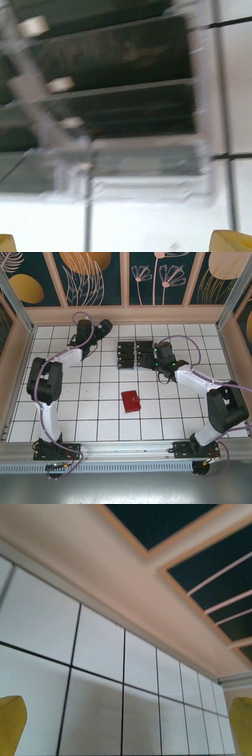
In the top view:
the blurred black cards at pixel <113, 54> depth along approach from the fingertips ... 7.9 cm.
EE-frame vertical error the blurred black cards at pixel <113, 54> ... 4.7 cm up.
